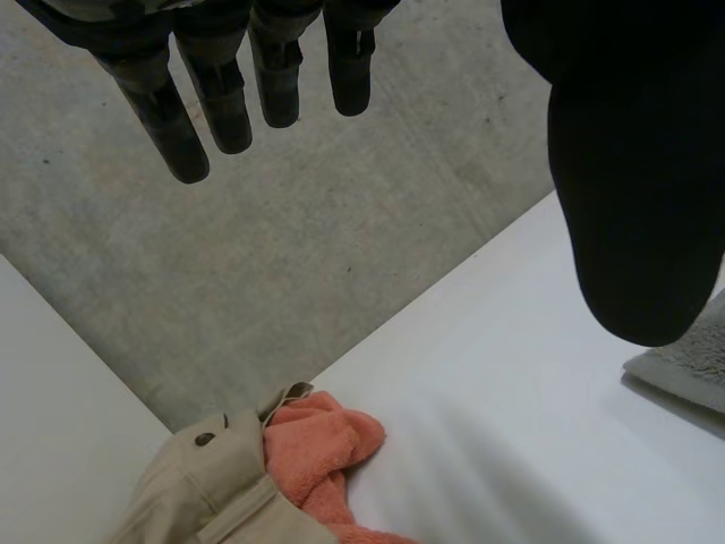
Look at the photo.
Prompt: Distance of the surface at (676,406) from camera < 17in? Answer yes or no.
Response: Yes

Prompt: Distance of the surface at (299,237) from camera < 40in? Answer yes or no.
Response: Yes

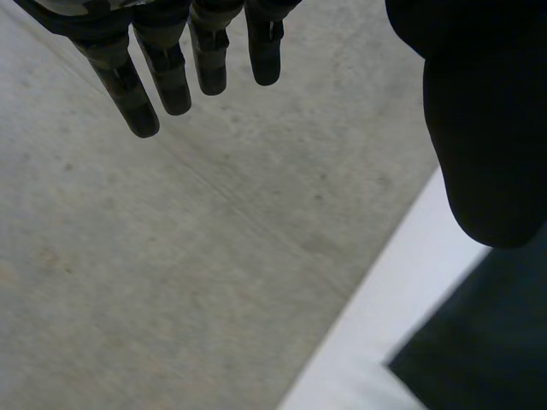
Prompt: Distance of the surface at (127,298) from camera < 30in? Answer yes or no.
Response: Yes

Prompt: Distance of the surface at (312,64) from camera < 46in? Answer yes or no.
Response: Yes

